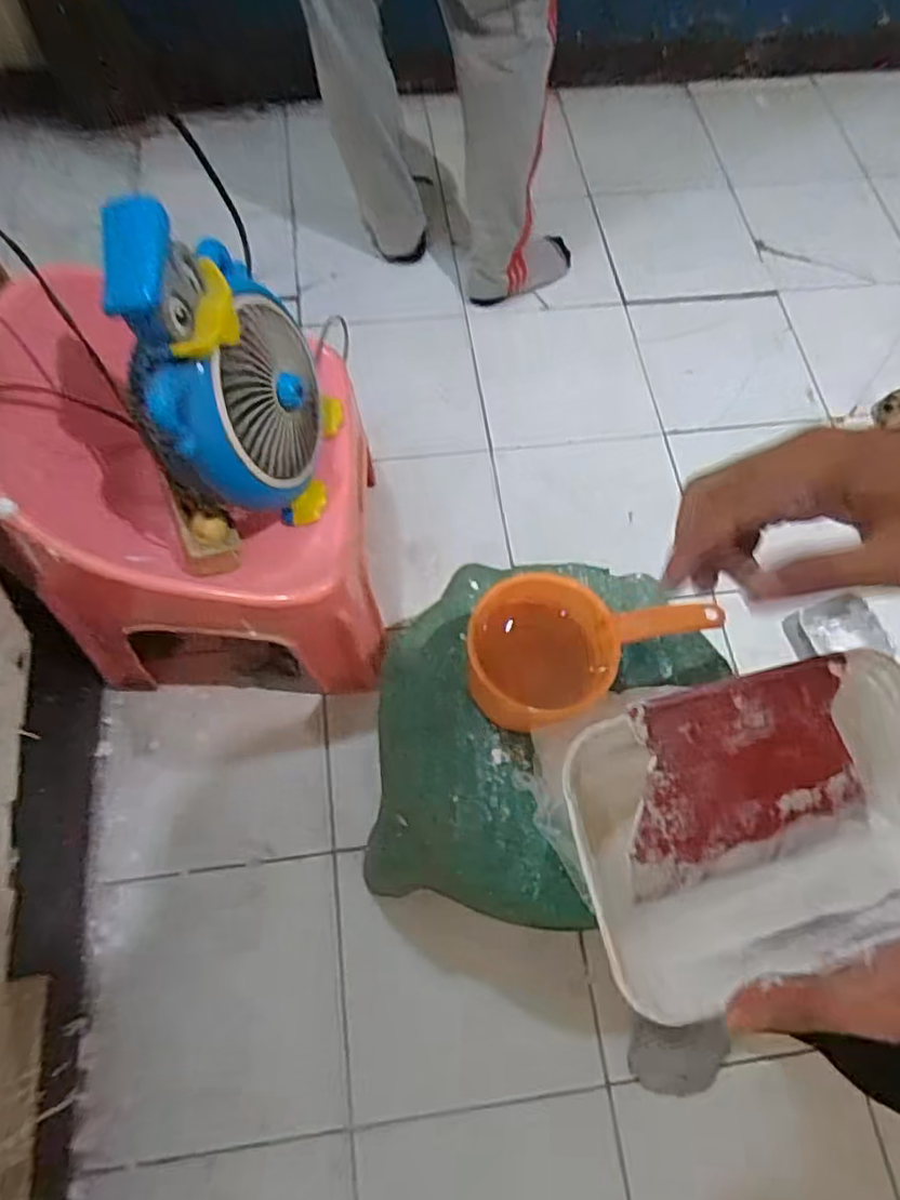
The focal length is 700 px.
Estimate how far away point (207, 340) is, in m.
0.605
